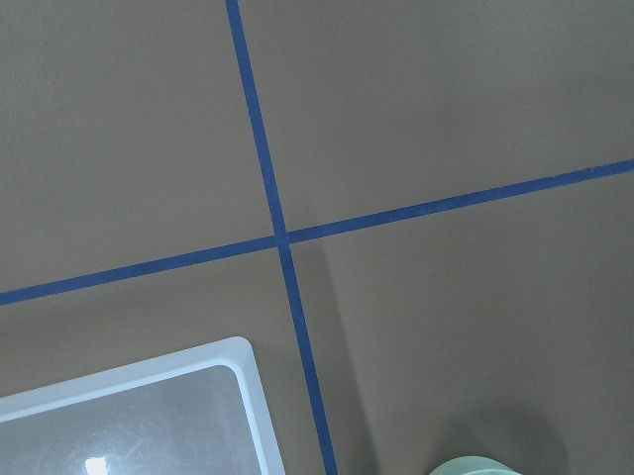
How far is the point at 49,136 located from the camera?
37.6cm

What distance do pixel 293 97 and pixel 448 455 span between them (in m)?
0.329

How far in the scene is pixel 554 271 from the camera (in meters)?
0.390

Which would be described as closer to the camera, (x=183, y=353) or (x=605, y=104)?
(x=183, y=353)

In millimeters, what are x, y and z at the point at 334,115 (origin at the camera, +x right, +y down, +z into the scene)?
(14, -104, 382)

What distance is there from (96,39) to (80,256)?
0.179m

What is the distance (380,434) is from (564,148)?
0.287 m

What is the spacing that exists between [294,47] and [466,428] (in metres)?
0.352

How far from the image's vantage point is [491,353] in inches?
15.39

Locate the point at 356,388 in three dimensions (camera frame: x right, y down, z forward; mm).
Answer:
(33, 125, 389)

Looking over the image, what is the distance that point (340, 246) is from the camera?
1.264ft

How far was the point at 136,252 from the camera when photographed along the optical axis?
0.381m

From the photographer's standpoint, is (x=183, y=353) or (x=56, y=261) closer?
(x=183, y=353)

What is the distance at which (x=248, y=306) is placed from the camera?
38.5cm

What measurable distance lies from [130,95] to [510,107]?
1.034 feet

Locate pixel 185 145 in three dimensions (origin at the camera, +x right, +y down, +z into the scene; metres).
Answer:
(-0.108, -0.078, 0.379)

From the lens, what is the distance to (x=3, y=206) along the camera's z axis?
377 mm

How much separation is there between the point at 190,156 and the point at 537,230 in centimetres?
29.6

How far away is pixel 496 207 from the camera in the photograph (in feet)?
1.272

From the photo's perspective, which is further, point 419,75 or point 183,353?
point 419,75

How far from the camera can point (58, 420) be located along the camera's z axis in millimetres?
382
